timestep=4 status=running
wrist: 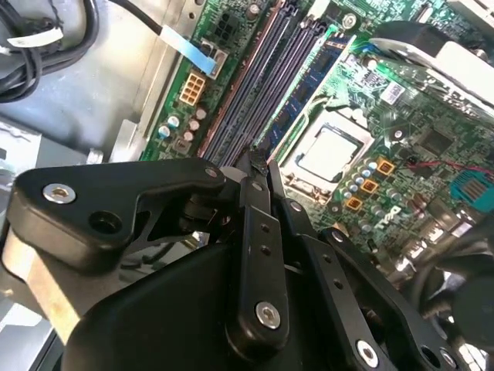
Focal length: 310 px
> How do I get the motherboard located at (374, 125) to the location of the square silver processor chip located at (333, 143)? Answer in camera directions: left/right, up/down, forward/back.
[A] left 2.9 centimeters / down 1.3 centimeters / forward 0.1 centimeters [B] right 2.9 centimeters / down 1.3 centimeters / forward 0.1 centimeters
A
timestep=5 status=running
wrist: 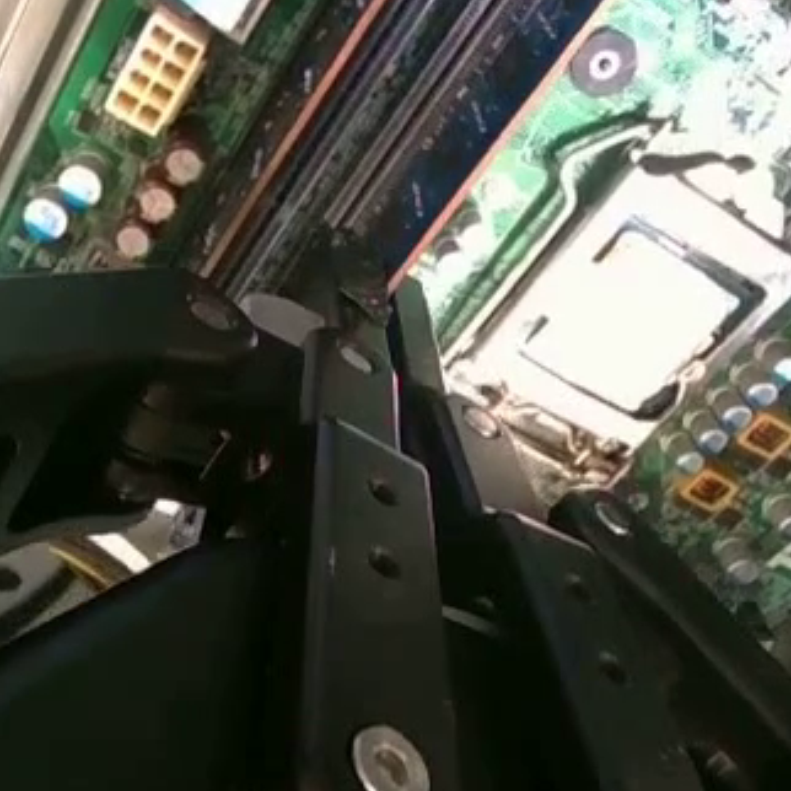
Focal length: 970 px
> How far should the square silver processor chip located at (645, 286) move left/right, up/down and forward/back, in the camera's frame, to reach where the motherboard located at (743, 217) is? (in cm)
Right 1.7 centimeters / up 1.3 centimeters / back 0.6 centimeters
